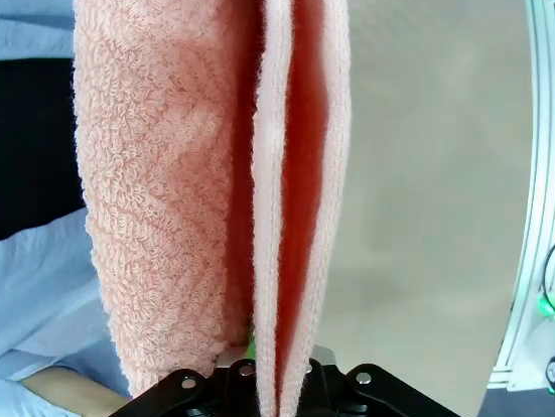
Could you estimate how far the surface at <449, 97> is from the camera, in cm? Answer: The depth is 43.0 cm.
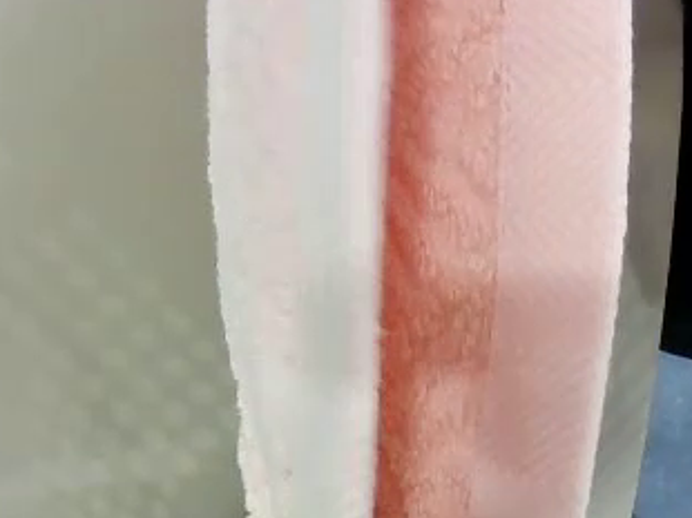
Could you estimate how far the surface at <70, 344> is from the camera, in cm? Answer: The depth is 45.5 cm.
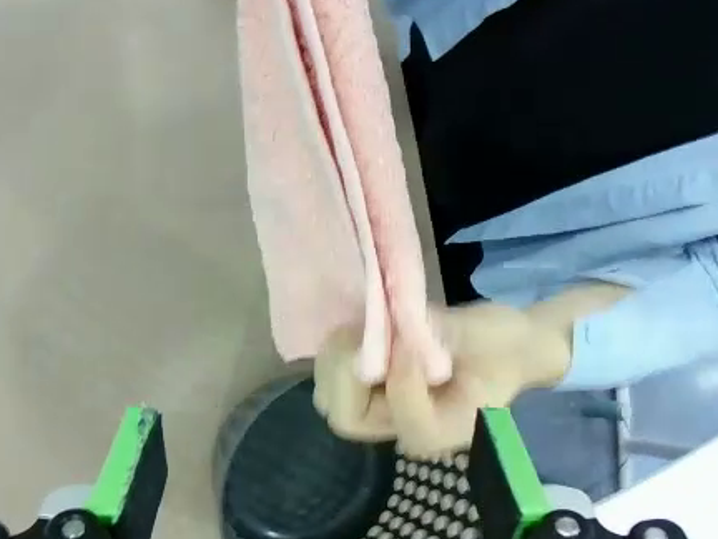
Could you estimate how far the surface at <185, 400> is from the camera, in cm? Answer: The depth is 59.0 cm.
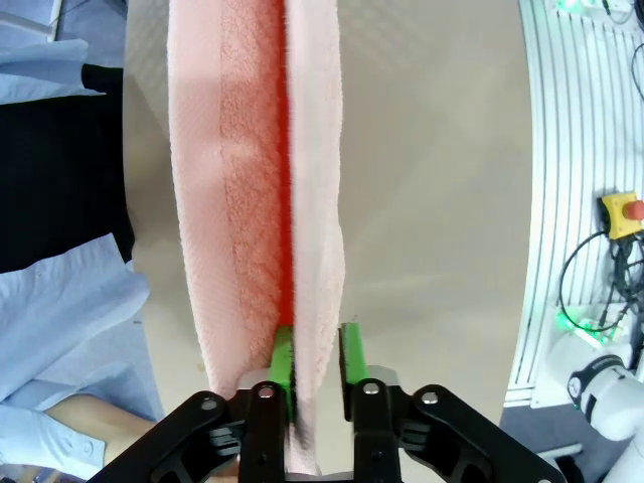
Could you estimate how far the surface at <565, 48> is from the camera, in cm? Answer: The depth is 50.5 cm.
